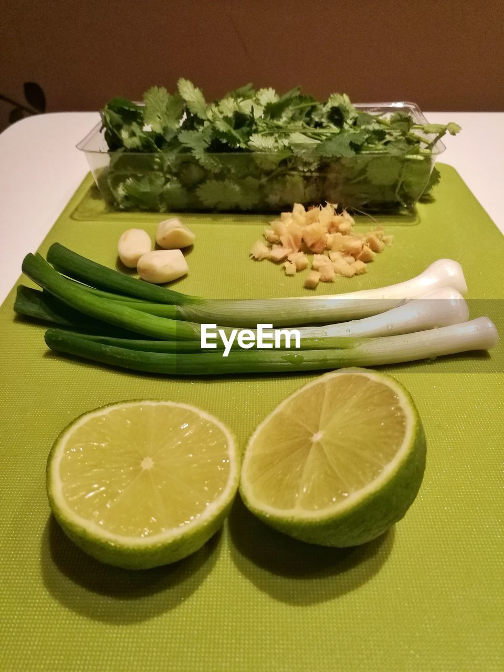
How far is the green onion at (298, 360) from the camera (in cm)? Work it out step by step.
Edges: (53, 351), (497, 337)
Actual size ≈ 16.3 cm
Apparent size = √((497 − 53)² + (351 − 337)²) = 444 px
Focal length ≈ 510 px
Depth = focal length × actual size ÷ apparent size = 510 × 16.3 ÷ 444 = 18.7 cm
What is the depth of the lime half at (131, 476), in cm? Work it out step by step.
Edges: (45, 482), (239, 482)
Actual size ≈ 5.1 cm
Apparent size = 239 − 45 = 194 px
Depth = focal length × actual size ÷ apparent size = 510 × 5.1 ÷ 194 = 13.4 cm
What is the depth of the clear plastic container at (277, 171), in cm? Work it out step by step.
Edges: (92, 176), (444, 151)
Actual size ≈ 17.4 cm
Apparent size = √((444 − 92)² + (176 − 151)²) = 353 px
Depth = focal length × actual size ÷ apparent size = 510 × 17.4 ÷ 353 = 25.1 cm
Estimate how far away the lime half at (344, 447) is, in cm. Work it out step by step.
Edges: (243, 457), (426, 457)
Actual size ≈ 4.9 cm
Apparent size = 426 − 243 = 183 px
Depth = focal length × actual size ÷ apparent size = 510 × 4.9 ÷ 183 = 13.7 cm
